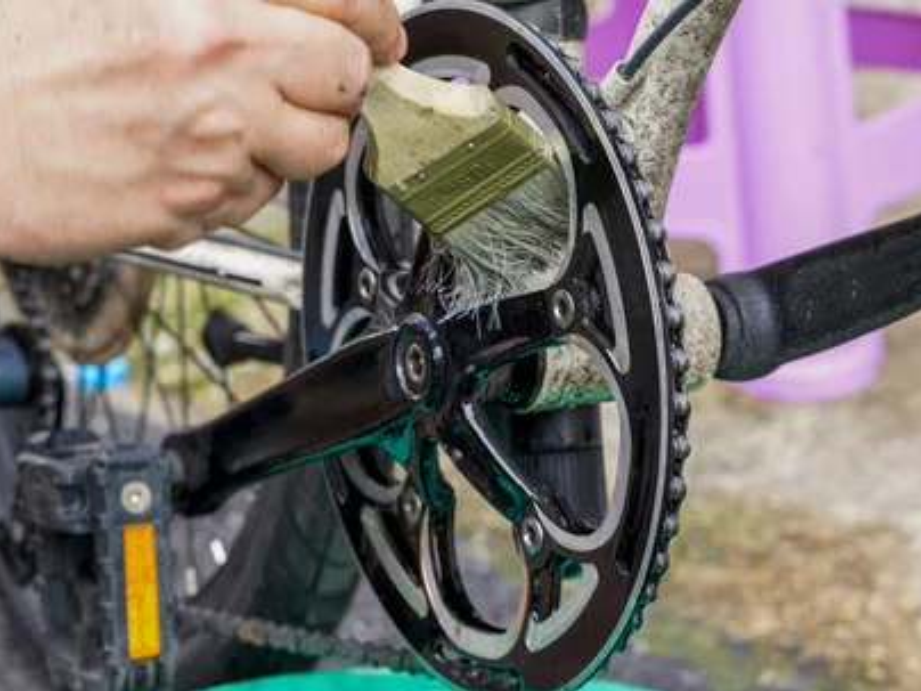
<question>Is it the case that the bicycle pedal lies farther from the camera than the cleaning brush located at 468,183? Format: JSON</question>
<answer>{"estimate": true}</answer>
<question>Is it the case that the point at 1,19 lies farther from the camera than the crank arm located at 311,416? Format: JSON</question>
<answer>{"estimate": false}</answer>
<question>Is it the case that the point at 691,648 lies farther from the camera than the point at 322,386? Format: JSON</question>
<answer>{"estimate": true}</answer>
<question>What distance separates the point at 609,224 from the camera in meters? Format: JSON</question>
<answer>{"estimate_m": 0.807}</answer>
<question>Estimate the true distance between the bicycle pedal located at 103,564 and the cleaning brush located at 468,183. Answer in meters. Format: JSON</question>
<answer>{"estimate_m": 0.253}</answer>
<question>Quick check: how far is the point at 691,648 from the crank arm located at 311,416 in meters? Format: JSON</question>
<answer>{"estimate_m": 0.383}</answer>
